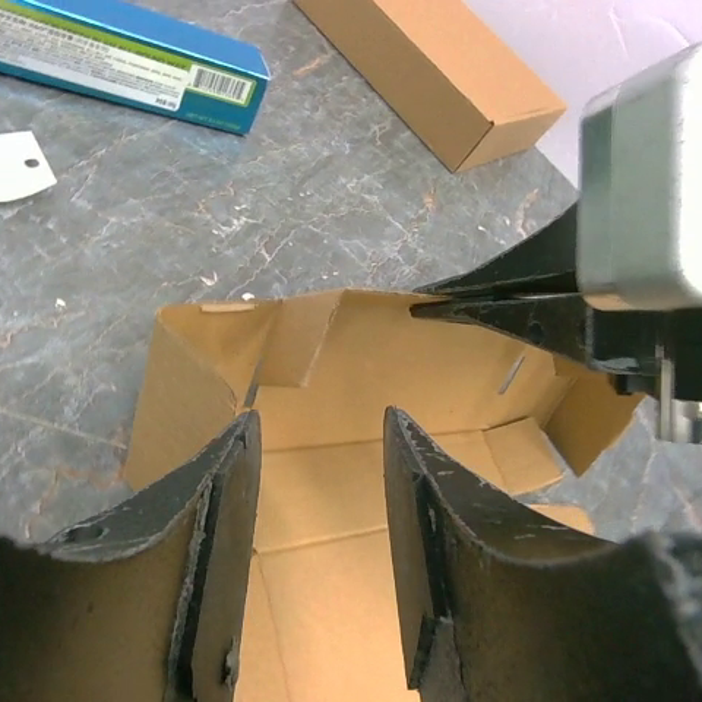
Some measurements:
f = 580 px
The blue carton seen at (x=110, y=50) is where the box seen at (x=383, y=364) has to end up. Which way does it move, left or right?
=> Left
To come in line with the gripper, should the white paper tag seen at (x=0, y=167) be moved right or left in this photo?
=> Right
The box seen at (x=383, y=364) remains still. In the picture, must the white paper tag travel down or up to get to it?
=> Down
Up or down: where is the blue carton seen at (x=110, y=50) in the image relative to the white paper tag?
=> Up
